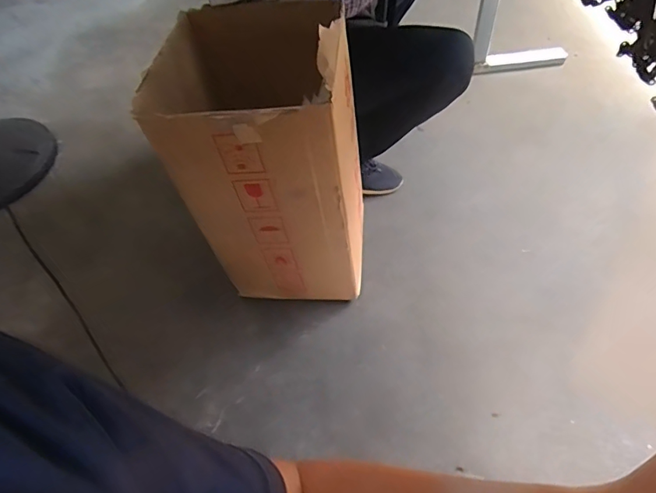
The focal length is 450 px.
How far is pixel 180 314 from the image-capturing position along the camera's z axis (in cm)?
102.5

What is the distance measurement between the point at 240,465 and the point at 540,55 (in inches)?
62.24

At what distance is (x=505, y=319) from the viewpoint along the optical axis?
931mm

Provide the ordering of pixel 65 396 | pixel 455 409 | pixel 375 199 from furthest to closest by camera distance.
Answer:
pixel 375 199 > pixel 455 409 > pixel 65 396

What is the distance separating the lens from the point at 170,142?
0.657 metres

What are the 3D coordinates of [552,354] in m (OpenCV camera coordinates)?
(0.436, 0.209, 0.864)

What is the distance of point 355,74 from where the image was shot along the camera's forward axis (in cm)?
92.6

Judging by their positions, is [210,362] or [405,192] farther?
[405,192]

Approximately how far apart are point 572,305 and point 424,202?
43.4 centimetres

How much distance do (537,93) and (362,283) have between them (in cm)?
91.1

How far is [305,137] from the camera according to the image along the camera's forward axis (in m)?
0.626

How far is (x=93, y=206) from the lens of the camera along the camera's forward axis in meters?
1.284

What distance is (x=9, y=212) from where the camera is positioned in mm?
1219

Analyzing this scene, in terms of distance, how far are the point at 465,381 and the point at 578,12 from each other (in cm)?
137.1

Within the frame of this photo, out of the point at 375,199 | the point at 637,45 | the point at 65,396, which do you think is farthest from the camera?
the point at 375,199

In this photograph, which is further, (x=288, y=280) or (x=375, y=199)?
(x=375, y=199)

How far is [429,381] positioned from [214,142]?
0.607 meters

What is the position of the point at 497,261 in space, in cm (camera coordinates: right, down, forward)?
(39.6, 3.4, 103.6)

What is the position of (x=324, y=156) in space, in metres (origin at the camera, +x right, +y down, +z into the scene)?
(-0.004, -0.133, 0.661)

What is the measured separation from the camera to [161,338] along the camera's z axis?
39.09 inches

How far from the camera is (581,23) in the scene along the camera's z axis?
1526 millimetres

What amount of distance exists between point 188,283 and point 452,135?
34.77 inches

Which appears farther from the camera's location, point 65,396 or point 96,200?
point 96,200
